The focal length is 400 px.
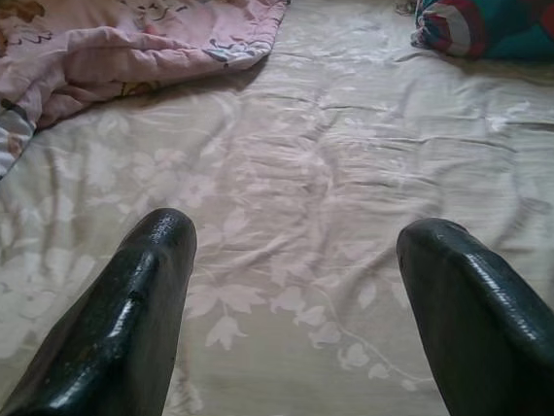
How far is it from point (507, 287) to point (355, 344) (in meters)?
0.29

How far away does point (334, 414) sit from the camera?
0.955ft

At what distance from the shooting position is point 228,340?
0.33m

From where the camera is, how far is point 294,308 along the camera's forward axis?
1.181 feet

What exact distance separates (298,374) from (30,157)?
1.384 ft

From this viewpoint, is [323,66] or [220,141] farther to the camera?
[323,66]

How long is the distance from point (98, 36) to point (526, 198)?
63.8 centimetres

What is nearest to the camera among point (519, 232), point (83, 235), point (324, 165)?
point (83, 235)

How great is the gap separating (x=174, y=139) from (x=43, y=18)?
53.2 cm

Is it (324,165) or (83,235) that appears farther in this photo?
(324,165)

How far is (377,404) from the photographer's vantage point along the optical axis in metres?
0.30

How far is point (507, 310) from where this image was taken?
2.48 inches

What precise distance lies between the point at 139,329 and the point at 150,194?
423 mm

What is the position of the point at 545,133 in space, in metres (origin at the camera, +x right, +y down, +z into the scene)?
(0.447, -0.124, 0.658)

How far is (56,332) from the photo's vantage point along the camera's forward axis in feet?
0.20

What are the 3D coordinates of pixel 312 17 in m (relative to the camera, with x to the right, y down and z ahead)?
(0.093, -0.508, 1.050)

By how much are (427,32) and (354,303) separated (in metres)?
0.76

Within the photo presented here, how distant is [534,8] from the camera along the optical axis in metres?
0.80

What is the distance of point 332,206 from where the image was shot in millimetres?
476

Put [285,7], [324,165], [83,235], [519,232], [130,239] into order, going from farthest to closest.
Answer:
[285,7], [324,165], [519,232], [83,235], [130,239]

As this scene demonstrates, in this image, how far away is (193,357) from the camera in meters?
0.32

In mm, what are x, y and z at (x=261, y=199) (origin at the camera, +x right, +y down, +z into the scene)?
(-19, -10, 474)

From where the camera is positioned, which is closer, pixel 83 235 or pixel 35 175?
pixel 83 235
